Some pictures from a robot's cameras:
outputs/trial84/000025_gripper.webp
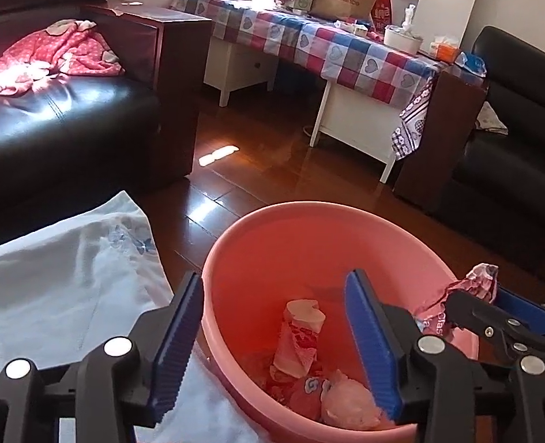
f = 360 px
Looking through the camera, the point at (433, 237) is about 1202 mm away.
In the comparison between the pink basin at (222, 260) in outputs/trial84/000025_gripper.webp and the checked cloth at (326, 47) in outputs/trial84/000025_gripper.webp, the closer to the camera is the pink basin.
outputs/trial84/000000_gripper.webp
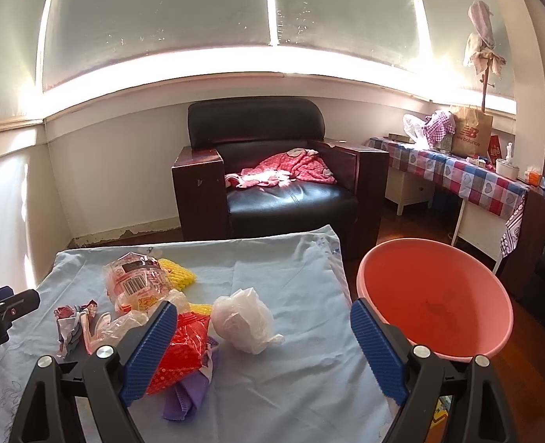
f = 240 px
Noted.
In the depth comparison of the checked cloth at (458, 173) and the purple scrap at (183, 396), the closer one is the purple scrap.
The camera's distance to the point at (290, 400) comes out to 165 mm.
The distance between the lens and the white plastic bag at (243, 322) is 199 mm.
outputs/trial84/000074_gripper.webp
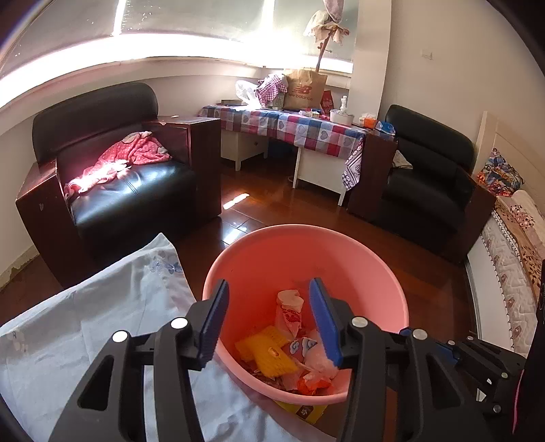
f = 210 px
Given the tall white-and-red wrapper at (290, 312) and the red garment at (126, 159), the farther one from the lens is the red garment.
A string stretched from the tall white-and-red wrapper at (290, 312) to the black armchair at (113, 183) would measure 828 mm.
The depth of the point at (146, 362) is 61 mm.
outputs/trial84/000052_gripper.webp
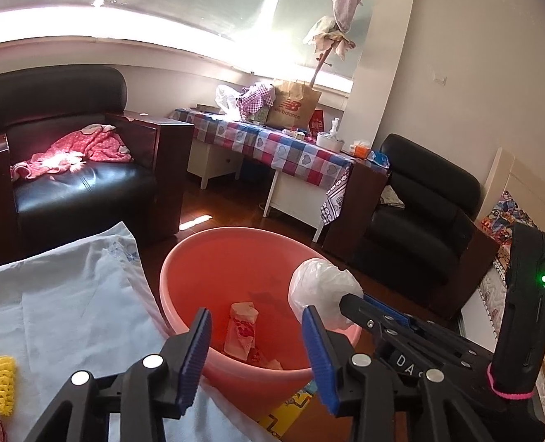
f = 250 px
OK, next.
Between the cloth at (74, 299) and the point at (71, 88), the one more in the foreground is the cloth at (74, 299).
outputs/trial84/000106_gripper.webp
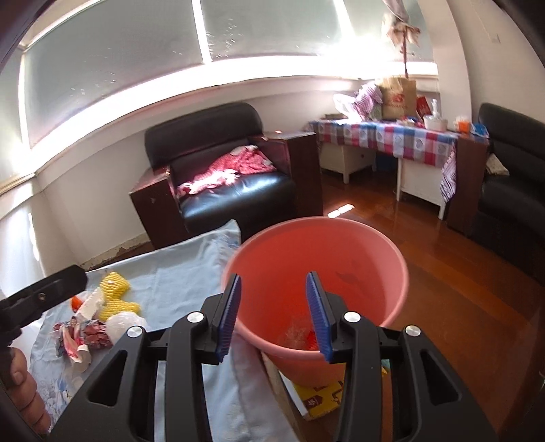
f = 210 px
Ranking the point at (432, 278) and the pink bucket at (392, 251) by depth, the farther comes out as the point at (432, 278).
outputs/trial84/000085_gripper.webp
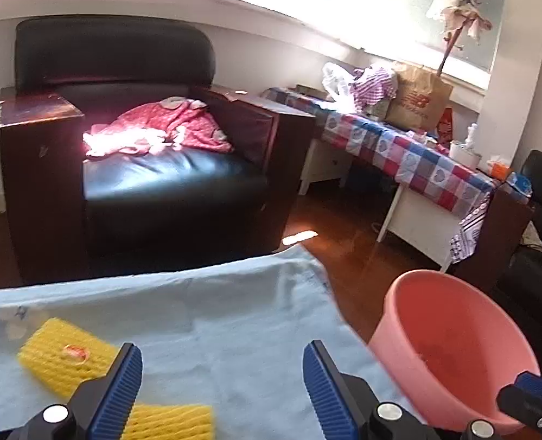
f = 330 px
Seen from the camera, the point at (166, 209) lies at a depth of 797 mm.
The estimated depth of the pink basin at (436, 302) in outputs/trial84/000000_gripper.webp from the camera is 321 mm.
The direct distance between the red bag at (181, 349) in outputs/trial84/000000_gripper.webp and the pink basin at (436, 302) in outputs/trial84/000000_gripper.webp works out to 385 mm.
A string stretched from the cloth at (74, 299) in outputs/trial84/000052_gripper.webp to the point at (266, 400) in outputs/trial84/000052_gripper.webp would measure 227 mm.
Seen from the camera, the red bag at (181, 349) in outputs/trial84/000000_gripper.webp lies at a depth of 144 mm.
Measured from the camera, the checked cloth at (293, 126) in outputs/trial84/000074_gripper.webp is 1203 mm away.
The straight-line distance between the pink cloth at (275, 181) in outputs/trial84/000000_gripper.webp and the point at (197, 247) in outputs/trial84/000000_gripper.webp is 782 mm.
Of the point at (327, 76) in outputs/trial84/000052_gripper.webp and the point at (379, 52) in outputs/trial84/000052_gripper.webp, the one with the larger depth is the point at (327, 76) in outputs/trial84/000052_gripper.webp.
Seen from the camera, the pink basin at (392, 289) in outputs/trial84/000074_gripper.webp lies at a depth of 217 mm.
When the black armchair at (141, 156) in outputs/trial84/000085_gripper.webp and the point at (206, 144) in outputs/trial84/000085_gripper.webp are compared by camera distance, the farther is the point at (206, 144) in outputs/trial84/000085_gripper.webp.
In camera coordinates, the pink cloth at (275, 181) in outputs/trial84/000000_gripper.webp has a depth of 1113 mm.
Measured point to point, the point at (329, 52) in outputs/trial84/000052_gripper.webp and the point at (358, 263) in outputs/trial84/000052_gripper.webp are 1487 mm apart.
